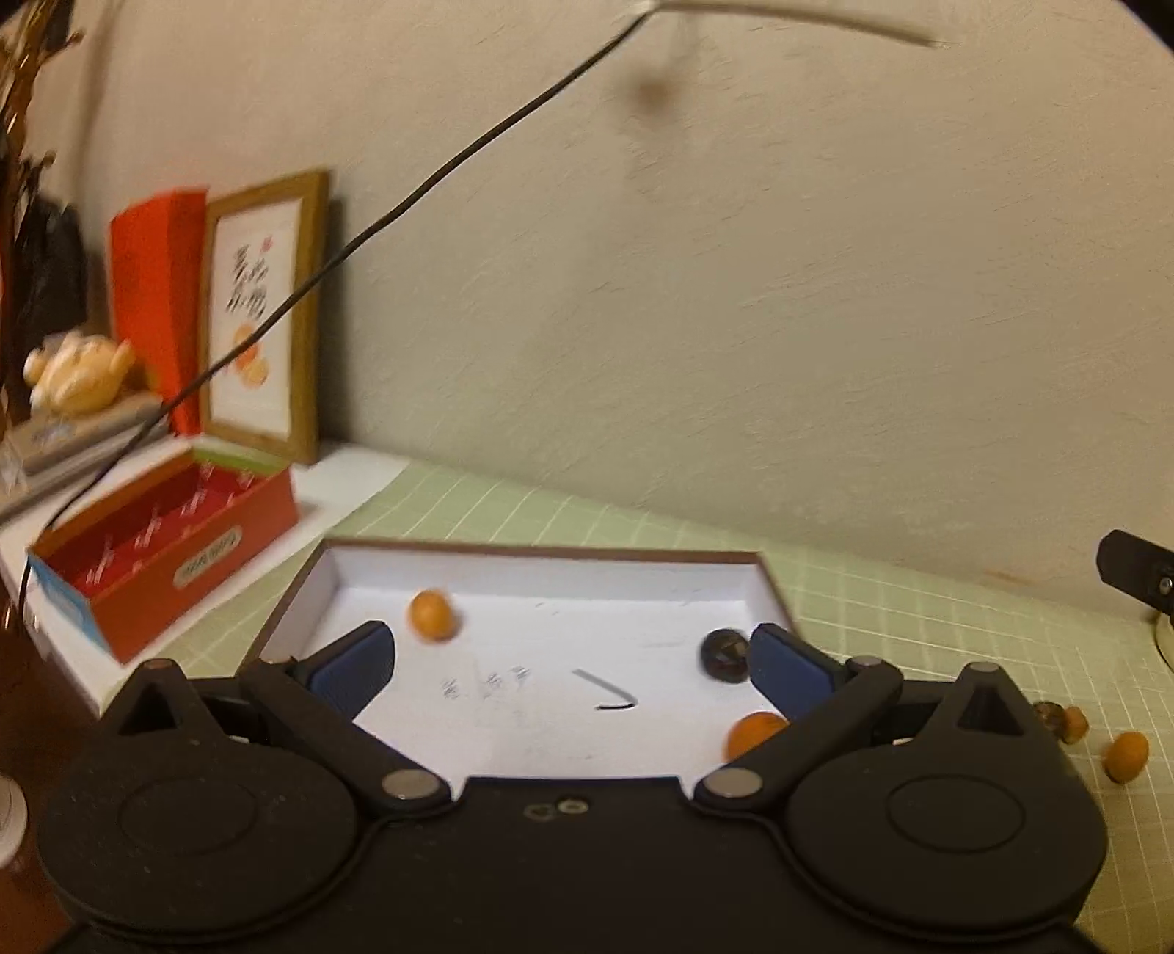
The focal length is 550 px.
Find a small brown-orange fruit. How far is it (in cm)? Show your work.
Position in the image: (430, 614)
Endpoints: (419, 592), (443, 640)
Size in the image = sqrt((443 - 419)^2 + (640 - 592)^2) = 54 px
Actual size ≈ 3.5 cm
Distance = focal length * actual size / size in the image = 550 * 3.5 / 54 = 35.6 cm
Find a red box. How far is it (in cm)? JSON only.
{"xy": [156, 240], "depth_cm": 51.9}
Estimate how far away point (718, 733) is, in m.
0.291
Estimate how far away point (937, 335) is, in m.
0.376
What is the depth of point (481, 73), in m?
0.406
